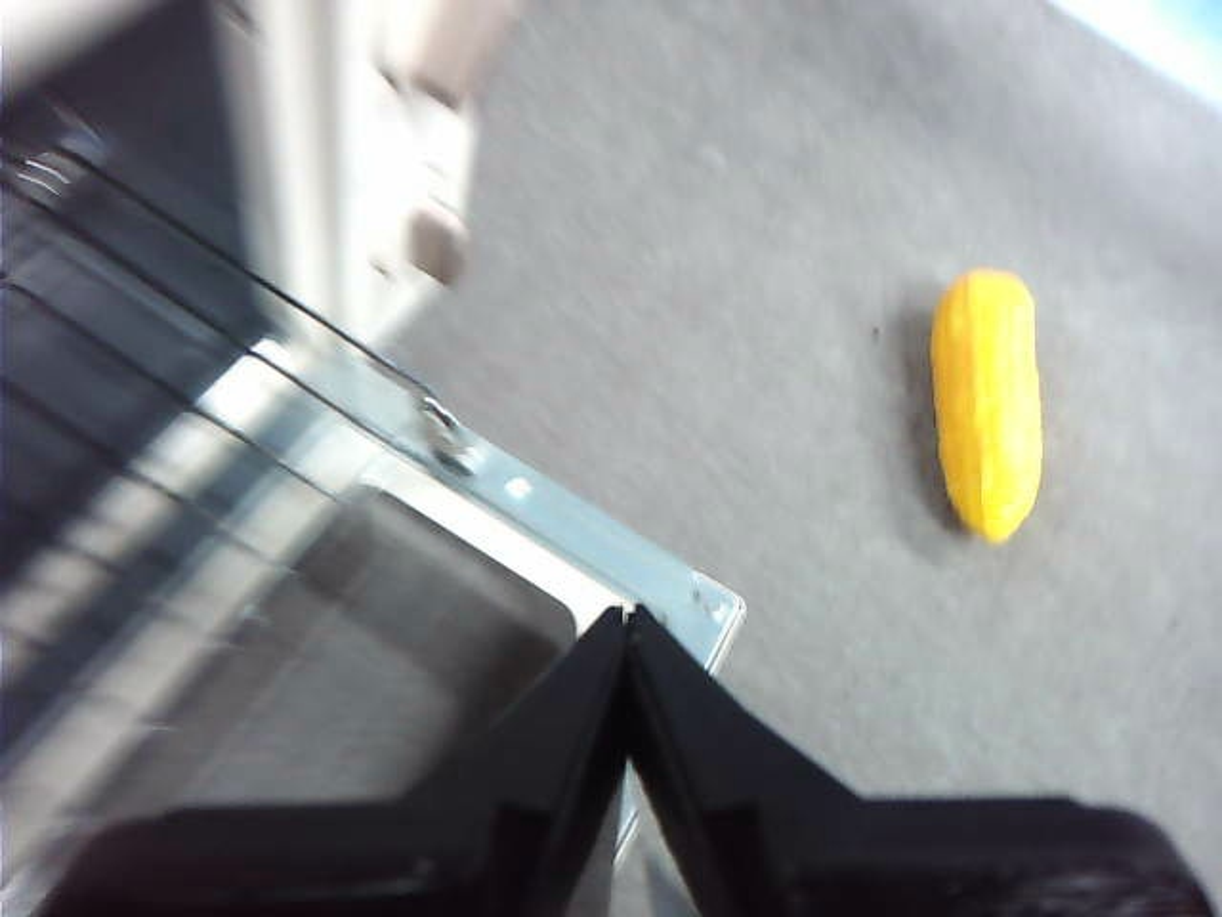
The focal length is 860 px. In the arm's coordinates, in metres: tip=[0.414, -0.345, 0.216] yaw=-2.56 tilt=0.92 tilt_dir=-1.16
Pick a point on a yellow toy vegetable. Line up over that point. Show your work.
Yellow toy vegetable: at (988, 402)
Going straight down, the gripper lands at: (503, 850)
Error right in the image ~ 0.194 m
Error up in the image ~ 0.179 m
Image right, in the arm's axes = (cos(yaw), sin(yaw)) = (cos(-2.56), sin(-2.56)) = (-0.836, -0.549)
Image up, in the arm's axes = (-sin(yaw), cos(yaw)) = (0.549, -0.836)
Move = error right * image right + error up * image up = 0.194 * (-0.836, -0.549) + 0.179 * (0.549, -0.836) = (-0.064, -0.256) m
Goal = tip + move = (0.414, -0.345) + (-0.064, -0.256) = (0.350, -0.601) m
Length of the move = sqrt((-0.064)**2 + (-0.256)**2) = 0.264 m
Lined up before moving (within 0.02 m)? 0.264 >= 0.02, so no
